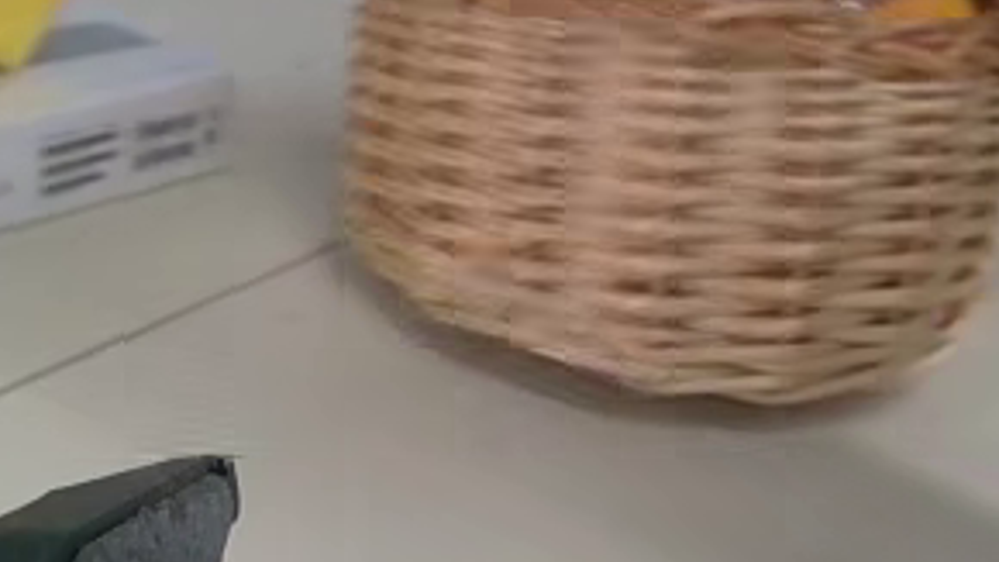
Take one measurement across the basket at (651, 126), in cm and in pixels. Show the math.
Physical span: about 17.9 cm
Opposite edges: (355, 34), (996, 235)
Apparent span = sqrt((996 - 355)^2 + (235 - 34)^2) = 672 px
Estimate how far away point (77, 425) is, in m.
0.32
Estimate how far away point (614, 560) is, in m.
0.31
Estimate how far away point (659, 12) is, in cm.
31.0
